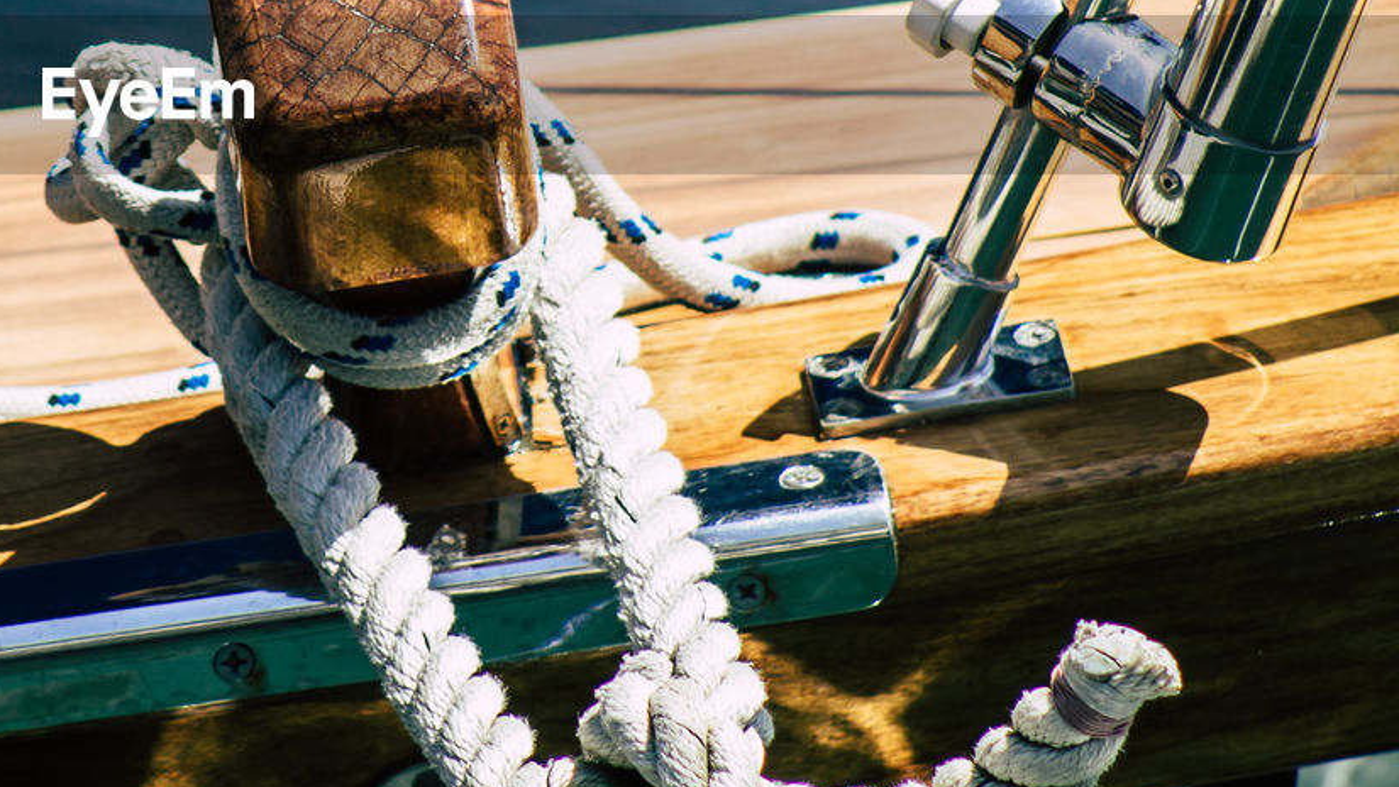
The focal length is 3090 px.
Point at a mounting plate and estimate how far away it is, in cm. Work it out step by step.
Pixel: (983, 393)
Edge pixels: (812, 405), (1066, 366)
Size in the image = √((1066 - 812)² + (405 - 366)²) = 257 px
True size ≈ 7.3 cm
Distance = focal length · true size / size in the image = 3090 · 7.3 / 257 = 87.8 cm
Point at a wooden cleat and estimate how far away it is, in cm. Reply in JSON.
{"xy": [376, 104], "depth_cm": 74.2}
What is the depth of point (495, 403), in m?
0.865
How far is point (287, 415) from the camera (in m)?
0.783
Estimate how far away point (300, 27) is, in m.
0.754
